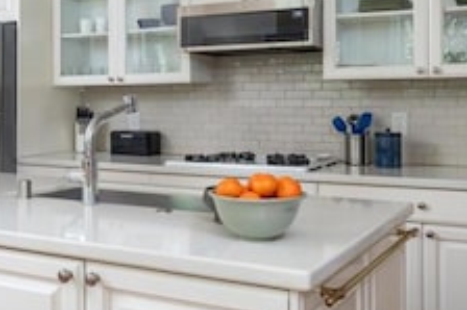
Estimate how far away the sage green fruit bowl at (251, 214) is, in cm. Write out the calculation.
Endpoints: (211, 202), (300, 206)
Real size ≈ 18.8 cm
Size in the image = √((300 − 211)² + (206 − 202)²) = 89 px
Focal length ≈ 720 px
Distance from the camera = focal length × real size ÷ size in the image = 720 × 18.8 ÷ 89 = 152.1 cm
